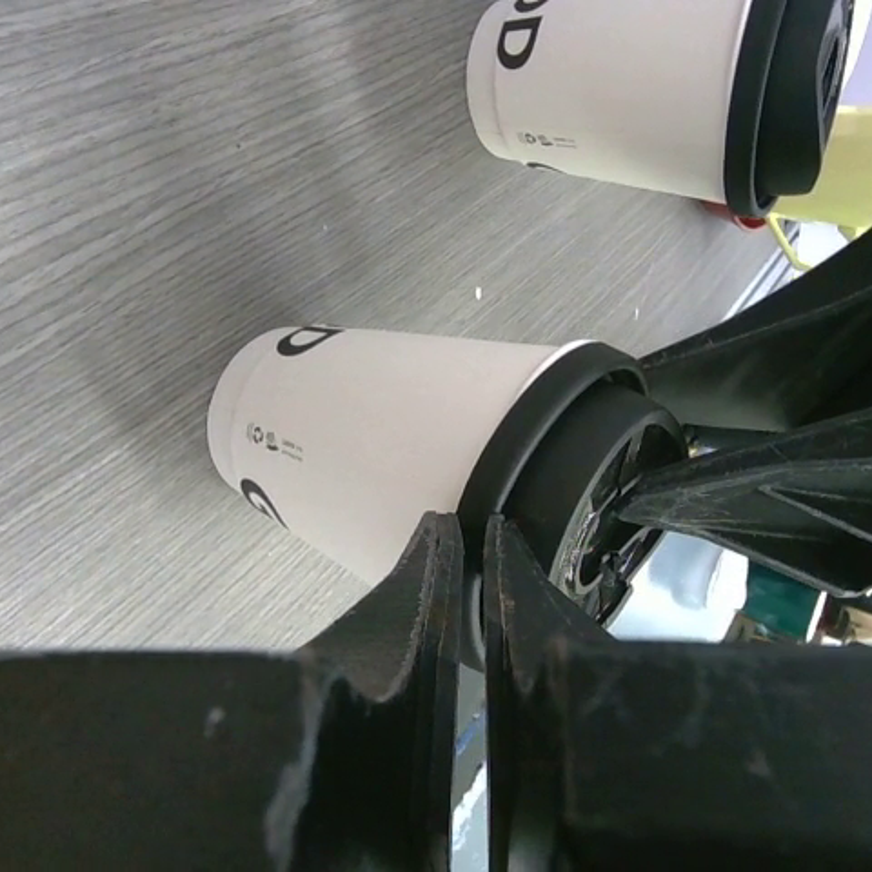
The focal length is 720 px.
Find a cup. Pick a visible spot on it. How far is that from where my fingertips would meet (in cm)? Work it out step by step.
Where the fingertips would meet: at (465, 527), depth ≈ 14.9 cm
Cup: at (347, 435), depth ≈ 17.7 cm
Ahead = object depth - fingertip depth = 17.7 - 14.9 = 2.8 cm
Right of the fingertips ≈ -3.0 cm
Down from the fingertips ≈ -1.9 cm
Total distance = √(ahead² + right² + down²) = √(2.8² + (-3.0)² + (-1.9)²) = 4.5 cm
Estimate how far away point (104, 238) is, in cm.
17.9
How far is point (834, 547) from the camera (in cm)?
20.0
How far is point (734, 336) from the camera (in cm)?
19.7
